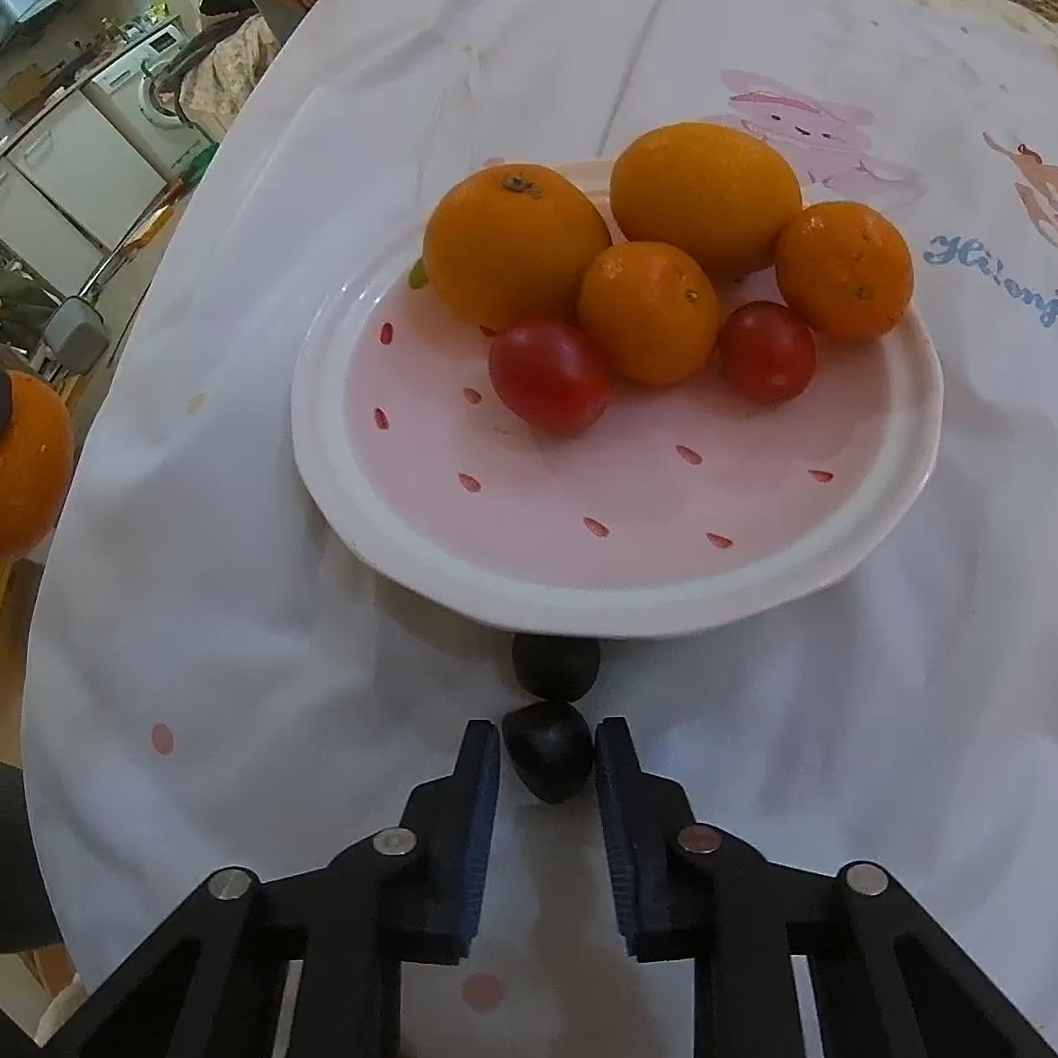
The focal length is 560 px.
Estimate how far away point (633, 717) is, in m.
0.133
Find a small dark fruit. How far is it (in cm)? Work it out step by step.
Location: (546, 735)
Edges: (535, 704), (569, 797)
Span in the image = √((569 − 535)² + (797 − 704)²) = 99 px
Actual span ≈ 2.3 cm
Depth = focal length × actual span / span in the image = 560 × 2.3 / 99 = 13.0 cm
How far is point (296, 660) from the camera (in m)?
0.150
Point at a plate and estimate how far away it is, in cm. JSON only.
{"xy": [701, 508], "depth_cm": 14.6}
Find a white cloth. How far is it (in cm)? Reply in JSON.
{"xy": [1009, 686], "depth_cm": 10.8}
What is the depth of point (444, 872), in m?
0.077
